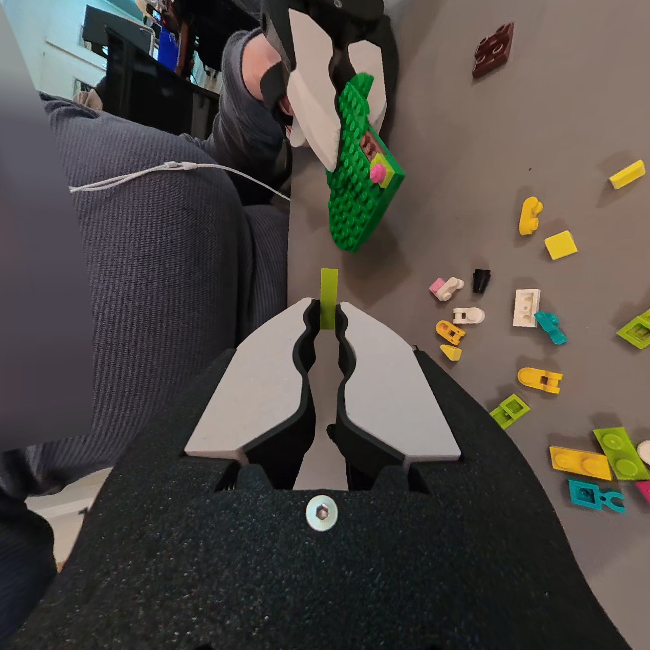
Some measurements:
How far from the camera would you say pixel x=431, y=401 is in centimeters?
7.6
i need the depth for pixel x=177, y=458
I need it in centimeters.
6.2
How far into the scene is pixel x=649, y=262, counting from the camera in centimeters?
9.3
Pixel x=527, y=27 and pixel x=629, y=424: which one is nearer to the camera?
pixel x=629, y=424
How far away does pixel x=584, y=133 sit from the point where this was shot in centimeters?
10.9
Depth of pixel x=419, y=369 from the viewer in centimeters?
8.6
